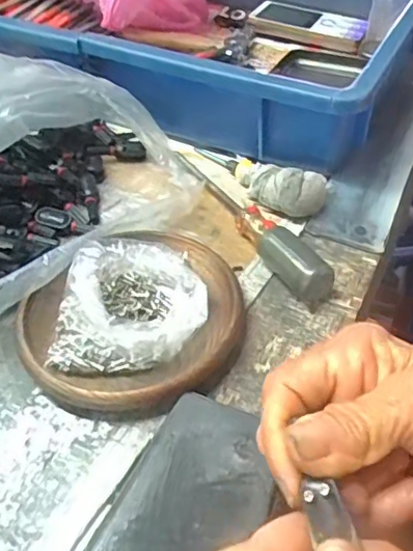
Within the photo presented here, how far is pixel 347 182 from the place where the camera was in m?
0.406

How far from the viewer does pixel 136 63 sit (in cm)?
40.9

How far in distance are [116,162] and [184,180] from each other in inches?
2.24

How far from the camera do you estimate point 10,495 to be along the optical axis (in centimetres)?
26.9

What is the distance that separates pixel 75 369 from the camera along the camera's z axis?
0.297m

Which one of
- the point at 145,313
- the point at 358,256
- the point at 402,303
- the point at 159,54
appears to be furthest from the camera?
the point at 402,303

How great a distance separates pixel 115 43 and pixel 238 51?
0.162 meters

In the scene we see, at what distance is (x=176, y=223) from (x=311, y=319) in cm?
11.3

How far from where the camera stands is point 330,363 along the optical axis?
228 mm

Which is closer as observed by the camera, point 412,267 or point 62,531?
point 62,531

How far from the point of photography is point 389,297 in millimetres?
1055

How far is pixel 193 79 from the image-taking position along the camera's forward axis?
0.390 metres

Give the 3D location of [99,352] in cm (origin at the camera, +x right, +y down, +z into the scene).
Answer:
(-5.2, 3.7, 29.9)

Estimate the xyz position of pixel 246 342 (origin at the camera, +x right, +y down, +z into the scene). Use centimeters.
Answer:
(2.2, 3.5, 31.9)

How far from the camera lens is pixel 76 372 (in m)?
0.296

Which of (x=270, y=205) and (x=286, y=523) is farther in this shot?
(x=270, y=205)

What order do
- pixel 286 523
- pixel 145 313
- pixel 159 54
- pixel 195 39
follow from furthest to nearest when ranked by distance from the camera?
1. pixel 195 39
2. pixel 159 54
3. pixel 145 313
4. pixel 286 523

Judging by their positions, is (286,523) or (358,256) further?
(358,256)

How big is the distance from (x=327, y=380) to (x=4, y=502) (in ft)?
0.482

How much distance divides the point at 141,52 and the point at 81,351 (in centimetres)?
22.1

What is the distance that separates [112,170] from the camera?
17.12 inches

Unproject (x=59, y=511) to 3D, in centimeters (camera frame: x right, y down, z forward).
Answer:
(-6.0, 9.7, 26.3)

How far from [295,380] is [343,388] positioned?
1.9 cm
